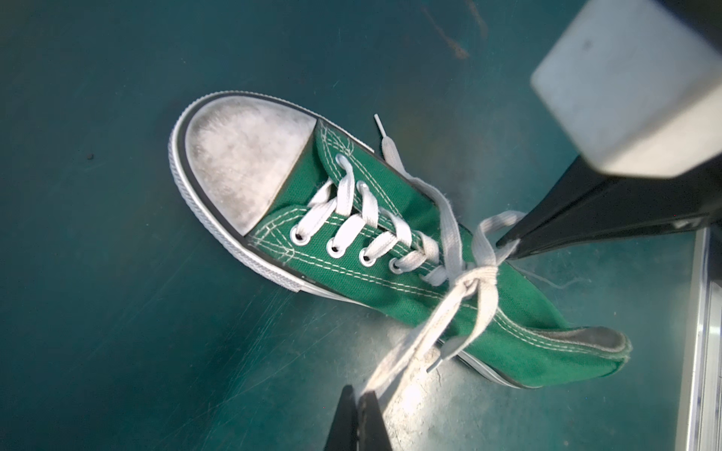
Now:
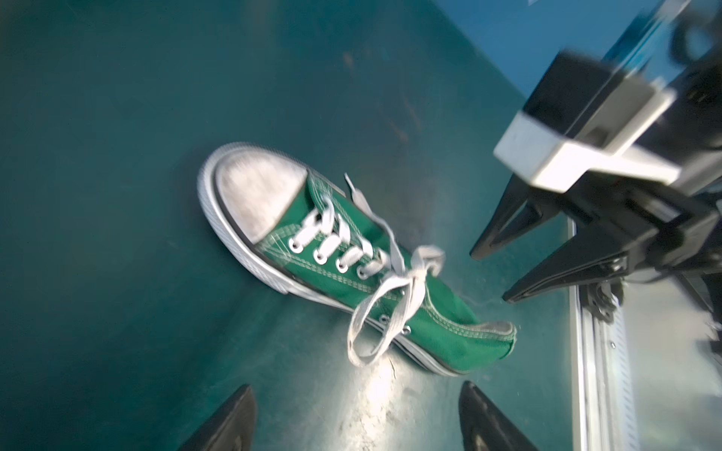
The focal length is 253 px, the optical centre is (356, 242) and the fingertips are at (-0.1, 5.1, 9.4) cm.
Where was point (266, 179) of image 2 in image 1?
[253, 141]
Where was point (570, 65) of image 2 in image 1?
out of view
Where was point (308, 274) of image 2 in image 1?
[320, 273]
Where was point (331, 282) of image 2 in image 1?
[352, 282]
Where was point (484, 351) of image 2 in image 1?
[574, 371]
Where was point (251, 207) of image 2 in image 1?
[234, 186]
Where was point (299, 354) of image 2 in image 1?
[319, 363]
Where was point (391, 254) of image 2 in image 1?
[441, 239]
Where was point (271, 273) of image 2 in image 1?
[273, 271]
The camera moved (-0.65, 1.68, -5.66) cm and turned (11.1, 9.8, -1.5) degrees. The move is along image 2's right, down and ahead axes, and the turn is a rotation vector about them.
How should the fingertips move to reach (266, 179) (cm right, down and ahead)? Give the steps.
Same point in image 1: (253, 141)
Lens distortion: small
With the camera's turn undone = (253, 141) rotated by (-11.1, -9.8, 1.5) degrees = (209, 185)
Shift in x = 209 - 266 = -57 px
Pixels from centre = 209 - 356 = -147 px
Depth = (focal length * move right - pixels from centre * move ahead) / shift = (253 * (-0.65) - (-147) * (-5.66)) / (-57) = (-164.45 - 832.02) / (-57) = -996.47 / (-57) = 17.5 cm
Right of the camera: about -6.3 cm
Down from the camera: about -4.1 cm
Offset = (right, down, depth) - fingertips = (-6.3, -4.1, 17.5) - (-0.1, 5.1, 9.4) = (-6.2, -9.2, 8.1) cm
Between the fingers? no
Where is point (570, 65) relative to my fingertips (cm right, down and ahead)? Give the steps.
Same point in image 1: out of view, so can't triangulate
Estimated depth: about 12.0 cm
Right of the camera: about 10.2 cm
Down from the camera: about -7.9 cm
Offset = (right, down, depth) - fingertips = (10.2, -7.9, 12.0) - (-0.1, 5.1, 9.4) = (10.3, -13.0, 2.6) cm
Between the fingers? no
